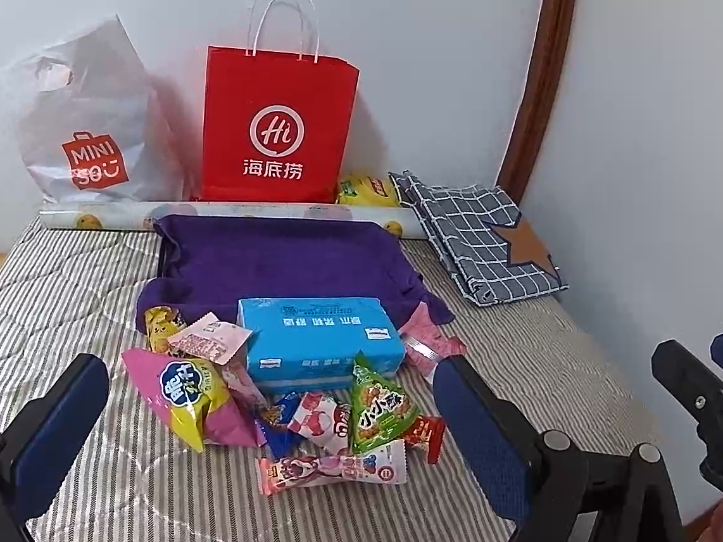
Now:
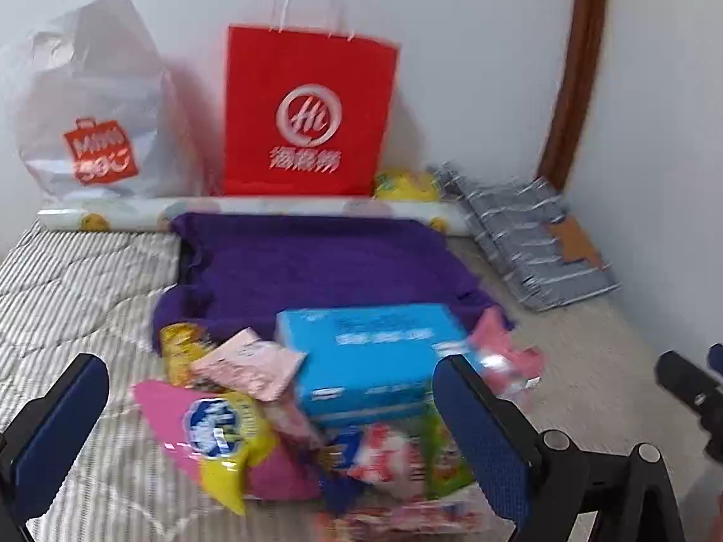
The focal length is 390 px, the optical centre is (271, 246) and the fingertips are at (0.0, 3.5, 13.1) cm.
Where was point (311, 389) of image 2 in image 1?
[258, 358]
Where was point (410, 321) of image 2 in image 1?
[346, 310]
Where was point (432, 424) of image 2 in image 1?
[357, 393]
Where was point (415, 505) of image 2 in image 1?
[340, 456]
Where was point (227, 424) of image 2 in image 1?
[191, 380]
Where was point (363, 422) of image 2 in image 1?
[303, 389]
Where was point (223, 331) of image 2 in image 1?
[193, 314]
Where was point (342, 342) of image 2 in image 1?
[286, 324]
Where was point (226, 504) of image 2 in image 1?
[190, 443]
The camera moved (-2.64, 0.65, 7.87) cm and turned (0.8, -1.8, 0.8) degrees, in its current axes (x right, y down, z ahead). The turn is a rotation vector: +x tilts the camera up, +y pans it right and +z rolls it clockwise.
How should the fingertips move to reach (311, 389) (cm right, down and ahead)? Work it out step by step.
Match in image 1: (258, 358)
Lens distortion: too large to triangulate
Depth ≈ 24.7 cm
Right of the camera ≈ 2.7 cm
Down from the camera ≈ 9.5 cm
Offset = (right, down, depth) - fingertips = (2.7, 9.5, 24.7) - (0.0, 3.5, 13.1) = (2.7, 6.0, 11.6) cm
Between the fingers? no
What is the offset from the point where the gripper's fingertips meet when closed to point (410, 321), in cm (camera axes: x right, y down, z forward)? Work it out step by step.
Match in image 1: (346, 310)
Lens distortion: too large to triangulate
Depth ≈ 30.6 cm
Right of the camera ≈ 11.6 cm
Down from the camera ≈ 6.3 cm
Offset = (right, down, depth) - fingertips = (11.6, 6.3, 30.6) - (0.0, 3.5, 13.1) = (11.6, 2.8, 17.5) cm
Between the fingers? no
